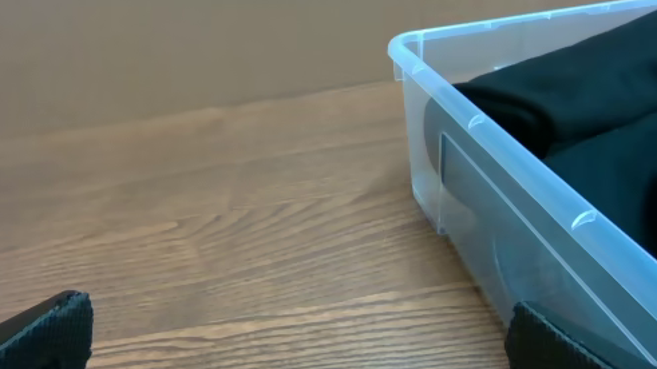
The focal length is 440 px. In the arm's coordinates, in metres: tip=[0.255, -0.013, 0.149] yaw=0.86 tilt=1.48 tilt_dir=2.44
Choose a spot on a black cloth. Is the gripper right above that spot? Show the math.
Black cloth: pixel (610, 103)
Where the gripper would land: below the image
Gap right in the image ≈ 0.163 m
Gap up in the image ≈ 0.147 m
Image right, in the arm's axes = (cos(yaw), sin(yaw)) = (cos(0.86), sin(0.86)) = (0.652, 0.758)
Image up, in the arm's axes = (-sin(yaw), cos(yaw)) = (-0.758, 0.652)
Move = gap right · image right + gap up · image up = 0.163 · (0.652, 0.758) + 0.147 · (-0.758, 0.652) = (-0.005, 0.219) m
Goal = tip + move = (0.255, -0.013) + (-0.005, 0.219) = (0.250, 0.206) m
Distance to move = √((-0.005)² + 0.219²) = 0.219 m
Lined up (within 0.02 m)? 0.219 ≥ 0.02, so no
